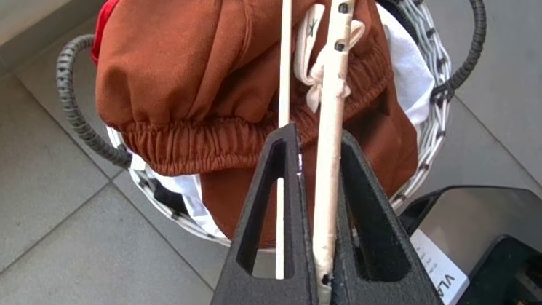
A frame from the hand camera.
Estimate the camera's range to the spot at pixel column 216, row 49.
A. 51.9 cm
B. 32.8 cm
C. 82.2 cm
B

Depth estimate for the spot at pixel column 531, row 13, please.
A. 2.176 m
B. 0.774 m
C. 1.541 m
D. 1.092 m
D

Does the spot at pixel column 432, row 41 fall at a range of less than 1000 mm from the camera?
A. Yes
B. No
A

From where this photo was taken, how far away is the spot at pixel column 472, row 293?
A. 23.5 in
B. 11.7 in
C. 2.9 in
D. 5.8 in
A

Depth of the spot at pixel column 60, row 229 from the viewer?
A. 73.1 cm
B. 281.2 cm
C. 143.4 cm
A

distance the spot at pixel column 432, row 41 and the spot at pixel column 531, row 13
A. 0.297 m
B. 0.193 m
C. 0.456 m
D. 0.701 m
D

